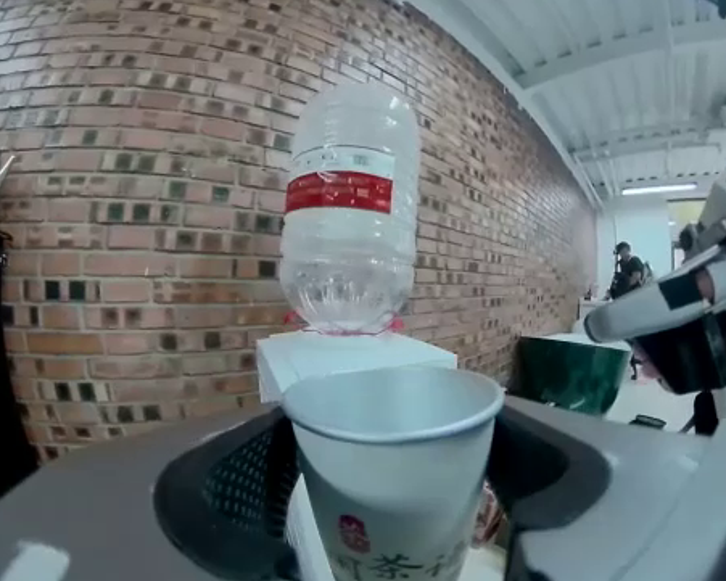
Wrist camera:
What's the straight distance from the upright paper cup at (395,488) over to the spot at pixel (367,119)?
428 millimeters
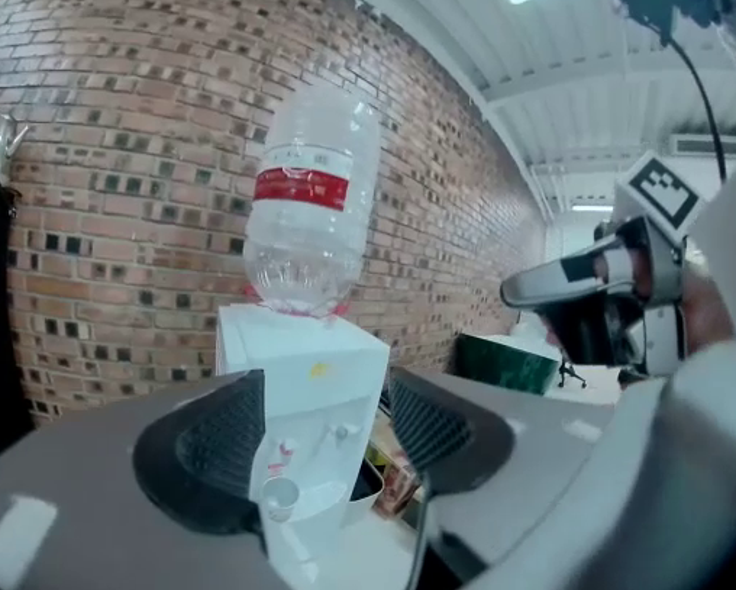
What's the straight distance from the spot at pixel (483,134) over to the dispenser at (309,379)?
2130 millimeters
